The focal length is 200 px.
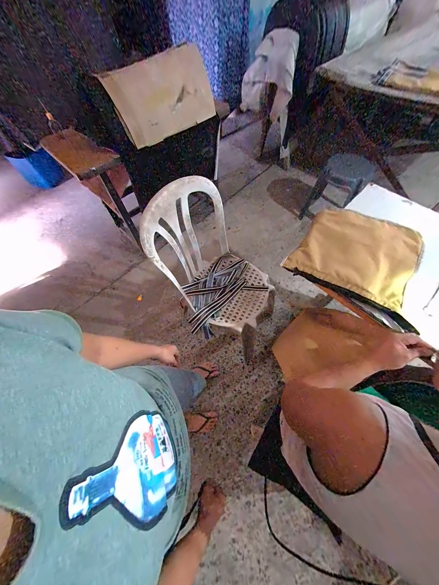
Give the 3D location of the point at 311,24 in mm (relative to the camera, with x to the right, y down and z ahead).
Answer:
(549, -1600, 1214)

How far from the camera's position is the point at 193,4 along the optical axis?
1277mm

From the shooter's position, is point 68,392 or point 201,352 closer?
point 68,392

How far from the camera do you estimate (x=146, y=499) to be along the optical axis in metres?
0.215

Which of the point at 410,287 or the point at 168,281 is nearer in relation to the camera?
the point at 410,287

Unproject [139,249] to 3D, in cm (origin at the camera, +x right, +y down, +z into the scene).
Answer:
(-69.2, -36.9, 175.1)

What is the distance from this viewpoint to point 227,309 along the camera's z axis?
37.94 inches

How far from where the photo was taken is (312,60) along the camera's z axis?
1.334 meters

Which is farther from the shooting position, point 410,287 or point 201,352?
point 201,352

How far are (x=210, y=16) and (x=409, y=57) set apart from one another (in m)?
1.467

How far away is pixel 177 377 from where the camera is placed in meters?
1.205

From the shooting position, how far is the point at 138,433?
0.792 ft

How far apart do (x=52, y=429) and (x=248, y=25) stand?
282.6 centimetres

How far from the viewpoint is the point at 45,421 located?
0.567 ft

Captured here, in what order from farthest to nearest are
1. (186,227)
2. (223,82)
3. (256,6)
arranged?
1. (223,82)
2. (256,6)
3. (186,227)

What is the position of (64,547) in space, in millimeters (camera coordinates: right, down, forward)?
(-117, 193, 153)

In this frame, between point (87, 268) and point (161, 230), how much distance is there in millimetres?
1504

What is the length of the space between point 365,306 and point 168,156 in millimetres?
1488

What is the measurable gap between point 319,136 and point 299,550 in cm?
268.9

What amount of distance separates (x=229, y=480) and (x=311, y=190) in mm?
2212

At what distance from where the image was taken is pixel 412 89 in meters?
1.144

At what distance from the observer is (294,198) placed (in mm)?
1913

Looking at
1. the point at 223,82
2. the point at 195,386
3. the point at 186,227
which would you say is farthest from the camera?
the point at 223,82
